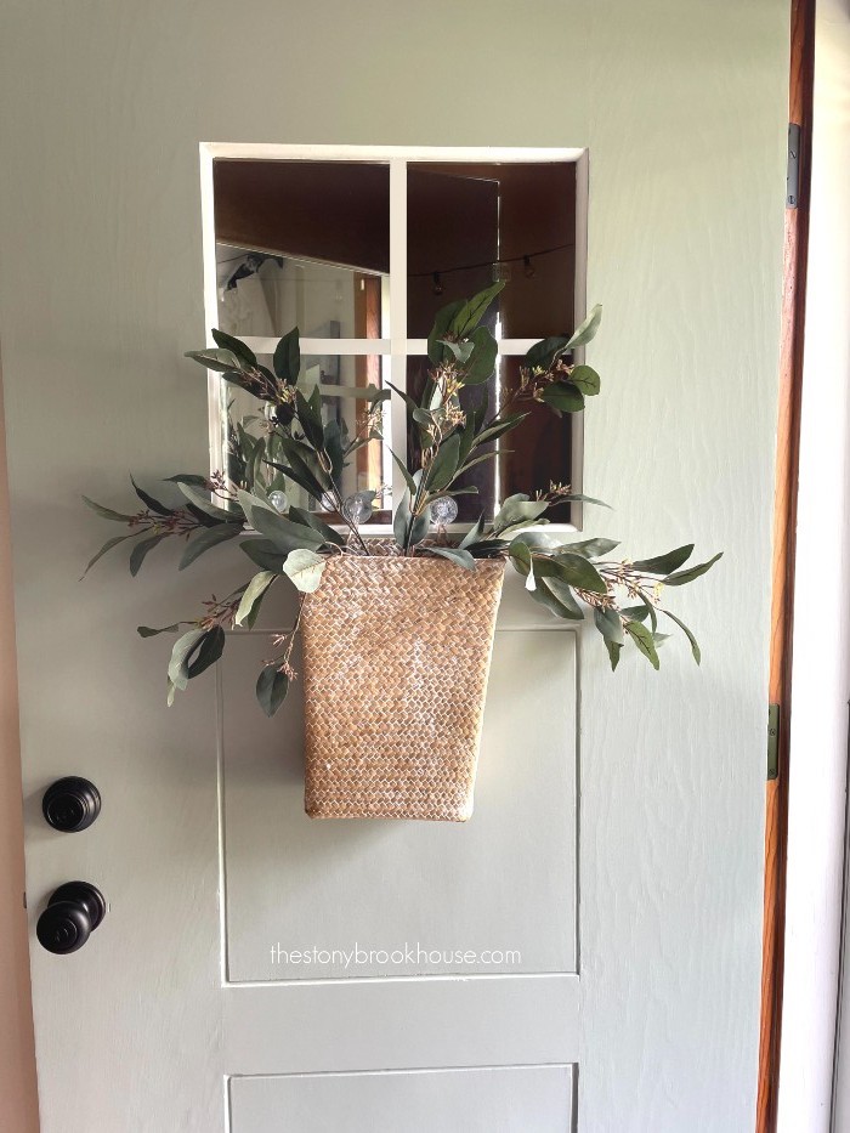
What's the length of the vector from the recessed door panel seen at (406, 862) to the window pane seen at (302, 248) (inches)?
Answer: Close to 31.0 inches.
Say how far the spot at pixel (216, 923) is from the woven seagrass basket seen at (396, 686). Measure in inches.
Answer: Close to 16.6 inches.
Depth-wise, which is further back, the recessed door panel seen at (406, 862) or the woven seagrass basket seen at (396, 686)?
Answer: I think the recessed door panel.
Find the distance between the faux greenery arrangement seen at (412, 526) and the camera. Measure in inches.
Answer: The faux greenery arrangement seen at (412, 526) sits about 36.9 inches away.
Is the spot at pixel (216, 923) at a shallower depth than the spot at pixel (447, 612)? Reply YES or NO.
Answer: NO
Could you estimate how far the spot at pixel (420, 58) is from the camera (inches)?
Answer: Close to 39.4 inches.
